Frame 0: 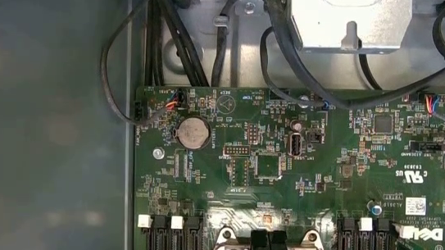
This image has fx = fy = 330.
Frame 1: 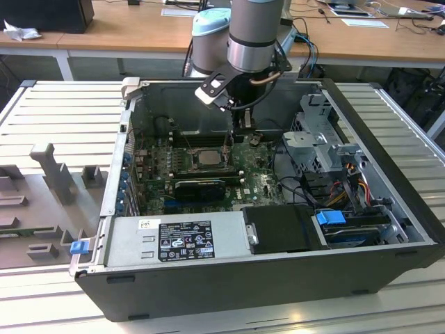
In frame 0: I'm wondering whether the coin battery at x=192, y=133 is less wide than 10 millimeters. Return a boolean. False
